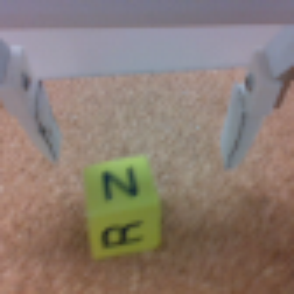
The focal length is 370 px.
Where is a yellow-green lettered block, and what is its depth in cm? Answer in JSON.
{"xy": [124, 208], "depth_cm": 17.0}
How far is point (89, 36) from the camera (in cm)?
32.2
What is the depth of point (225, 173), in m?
0.234
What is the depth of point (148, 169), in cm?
18.6
